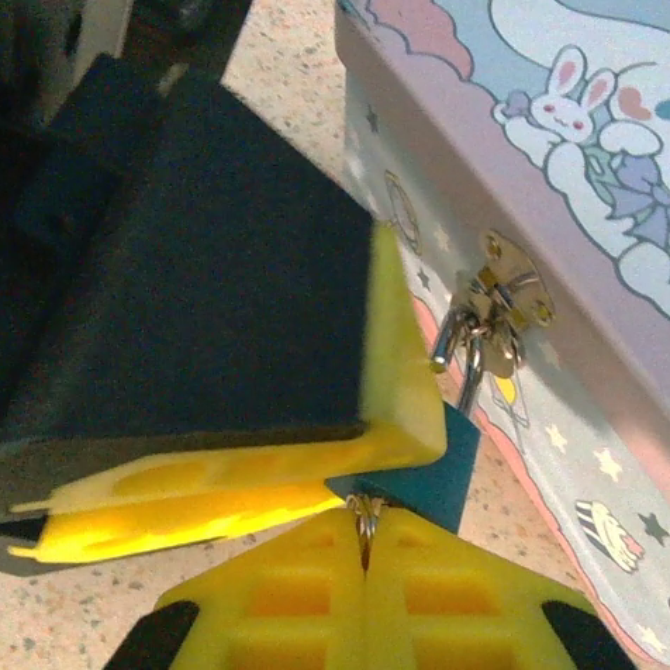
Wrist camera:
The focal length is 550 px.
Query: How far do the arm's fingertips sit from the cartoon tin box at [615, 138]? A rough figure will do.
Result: 9 cm.
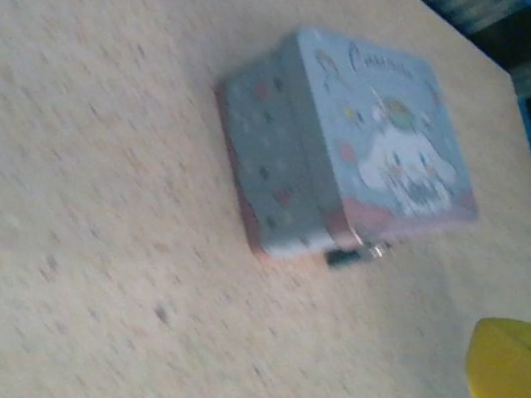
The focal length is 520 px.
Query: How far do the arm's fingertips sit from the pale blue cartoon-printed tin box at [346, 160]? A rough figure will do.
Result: 21 cm.
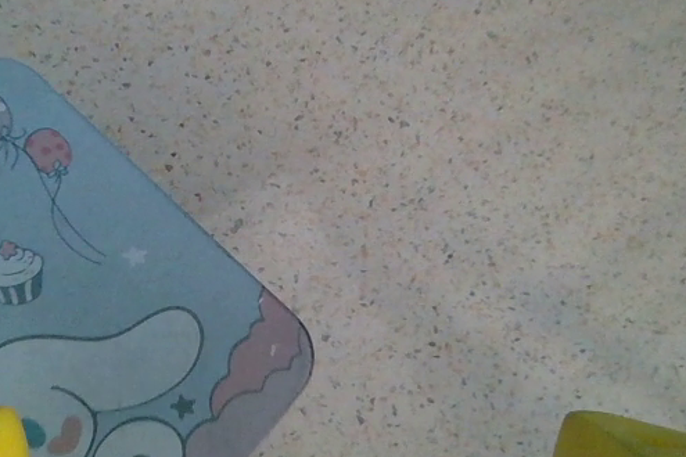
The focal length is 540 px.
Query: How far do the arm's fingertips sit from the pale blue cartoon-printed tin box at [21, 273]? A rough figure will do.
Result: 8 cm.
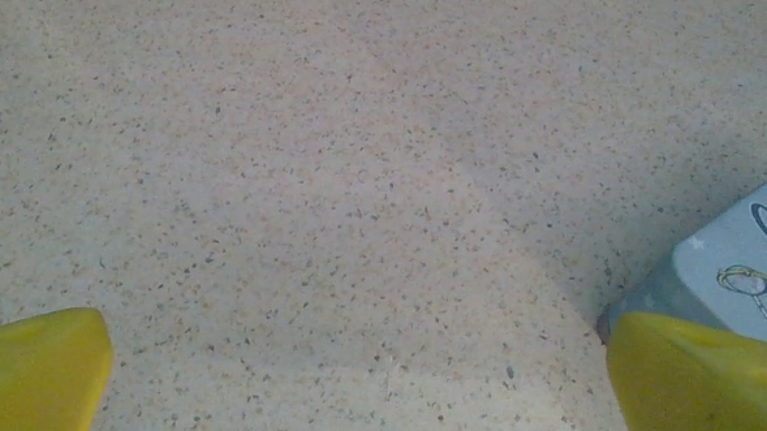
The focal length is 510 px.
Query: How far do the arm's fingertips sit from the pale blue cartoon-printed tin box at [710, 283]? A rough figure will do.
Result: 17 cm.
